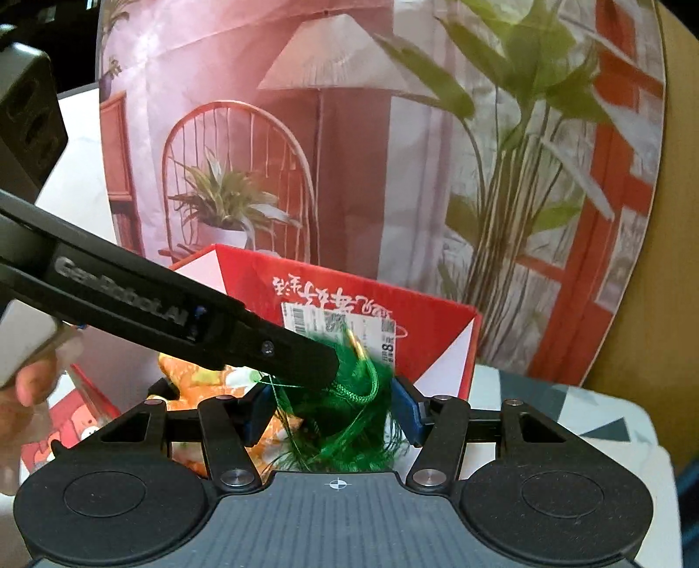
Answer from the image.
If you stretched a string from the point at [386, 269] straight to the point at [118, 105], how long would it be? 821 mm.
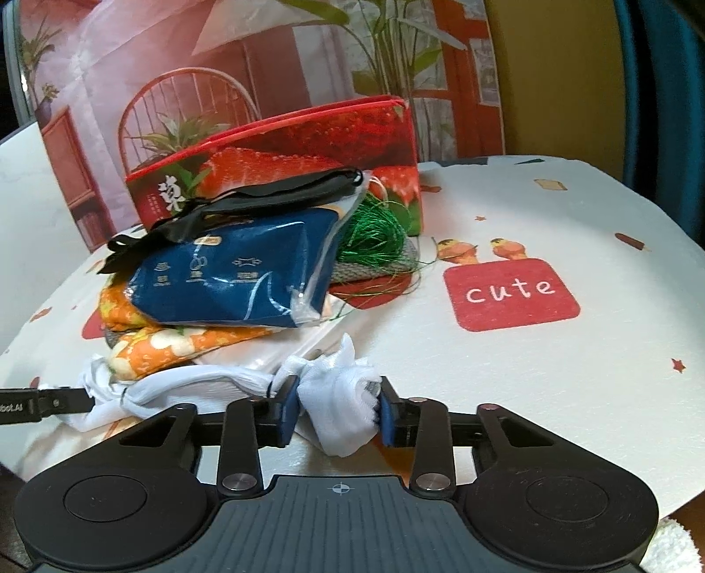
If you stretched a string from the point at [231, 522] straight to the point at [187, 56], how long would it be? 832 mm.
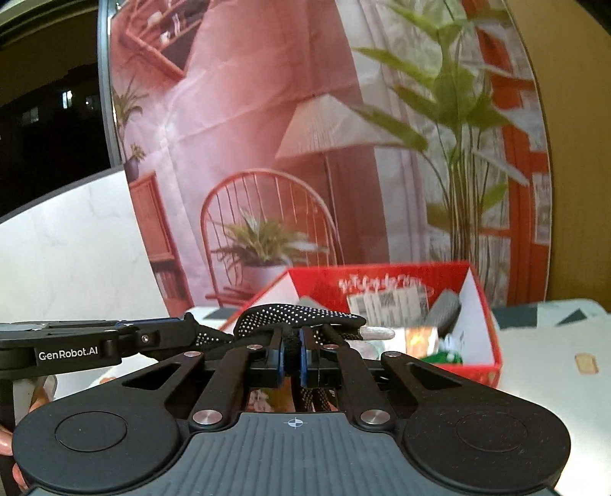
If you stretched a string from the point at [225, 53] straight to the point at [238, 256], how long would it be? 580 mm.
